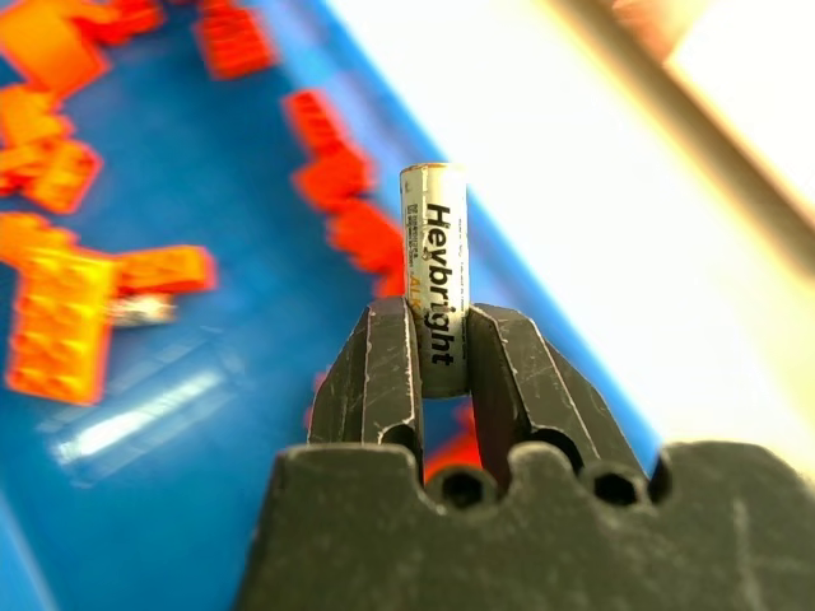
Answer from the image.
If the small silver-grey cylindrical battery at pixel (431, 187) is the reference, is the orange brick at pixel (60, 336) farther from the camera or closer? Farther
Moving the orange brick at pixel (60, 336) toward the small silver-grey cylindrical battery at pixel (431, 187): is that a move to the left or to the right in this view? Right
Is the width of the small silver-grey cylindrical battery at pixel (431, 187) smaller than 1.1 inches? Yes
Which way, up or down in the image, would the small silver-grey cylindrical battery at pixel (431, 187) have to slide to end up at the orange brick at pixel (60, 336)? Down
